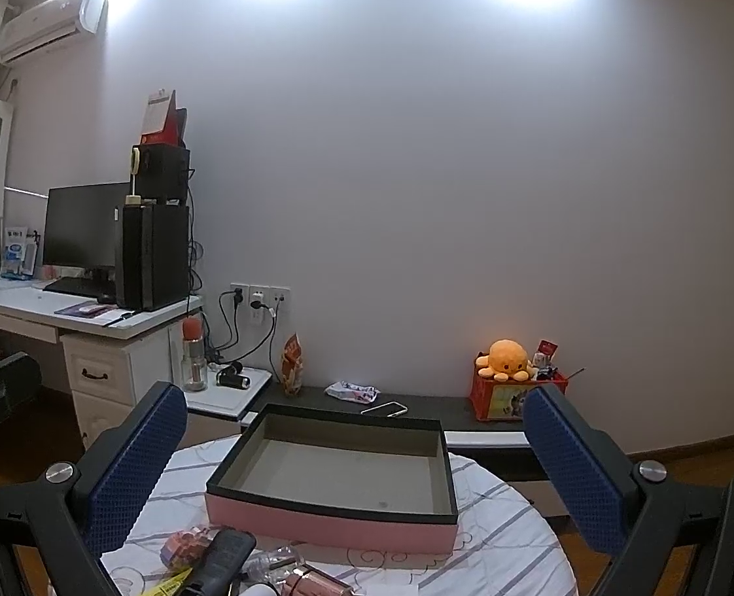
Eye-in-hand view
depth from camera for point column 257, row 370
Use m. 1.54
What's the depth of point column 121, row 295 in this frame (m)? 1.20
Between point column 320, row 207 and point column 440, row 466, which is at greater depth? point column 320, row 207
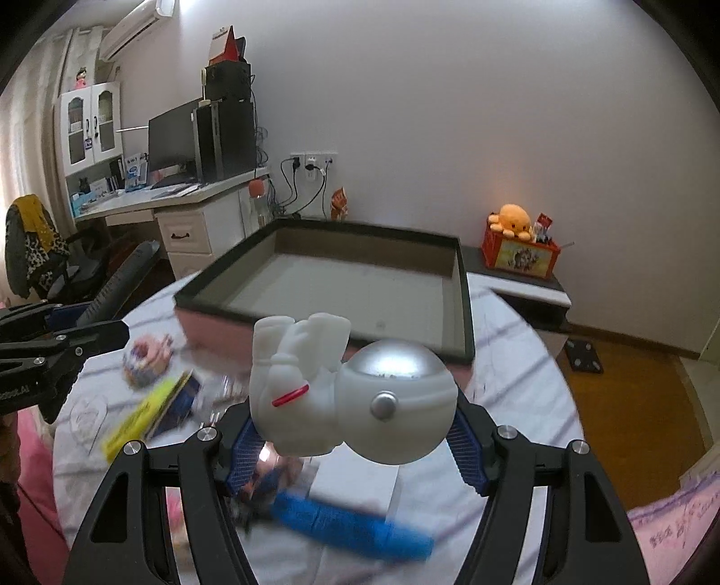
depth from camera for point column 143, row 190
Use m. 1.25
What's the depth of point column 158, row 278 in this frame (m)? 1.73
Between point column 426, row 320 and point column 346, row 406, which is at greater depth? point column 426, row 320
